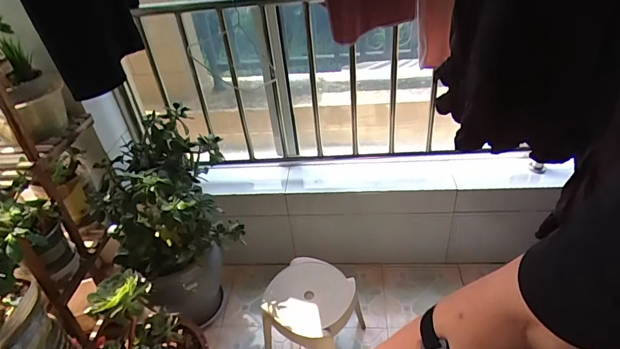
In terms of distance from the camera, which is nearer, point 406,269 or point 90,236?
point 90,236

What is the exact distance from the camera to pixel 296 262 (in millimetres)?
1259

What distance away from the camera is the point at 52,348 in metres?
1.093

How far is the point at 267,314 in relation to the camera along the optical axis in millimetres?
1145

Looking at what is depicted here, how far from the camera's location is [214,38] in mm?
1822

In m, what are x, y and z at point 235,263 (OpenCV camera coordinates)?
(-0.302, 0.361, 1.586)

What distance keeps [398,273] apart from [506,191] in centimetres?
49.6

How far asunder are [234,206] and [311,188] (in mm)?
291

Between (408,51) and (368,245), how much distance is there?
97.0 centimetres

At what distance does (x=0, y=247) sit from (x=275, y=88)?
2.732 ft

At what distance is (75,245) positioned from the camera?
1.173m

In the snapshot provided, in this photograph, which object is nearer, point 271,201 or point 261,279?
point 271,201

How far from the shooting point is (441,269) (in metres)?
1.495

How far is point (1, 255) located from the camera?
78.7 centimetres

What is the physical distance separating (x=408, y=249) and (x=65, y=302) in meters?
1.135

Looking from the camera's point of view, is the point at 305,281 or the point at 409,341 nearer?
the point at 409,341

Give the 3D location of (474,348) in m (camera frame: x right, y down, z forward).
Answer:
(0.156, 0.164, 0.372)

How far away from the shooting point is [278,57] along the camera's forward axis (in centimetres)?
135.1

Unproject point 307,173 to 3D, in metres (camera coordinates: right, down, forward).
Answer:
(-0.010, -0.005, 1.441)

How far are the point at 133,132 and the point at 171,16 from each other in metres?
0.461

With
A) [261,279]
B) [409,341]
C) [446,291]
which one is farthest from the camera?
[261,279]

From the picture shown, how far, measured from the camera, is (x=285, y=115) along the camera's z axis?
4.846 feet

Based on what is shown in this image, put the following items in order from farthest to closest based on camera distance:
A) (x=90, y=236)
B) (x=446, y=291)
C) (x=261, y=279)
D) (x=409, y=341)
(x=261, y=279) → (x=446, y=291) → (x=90, y=236) → (x=409, y=341)
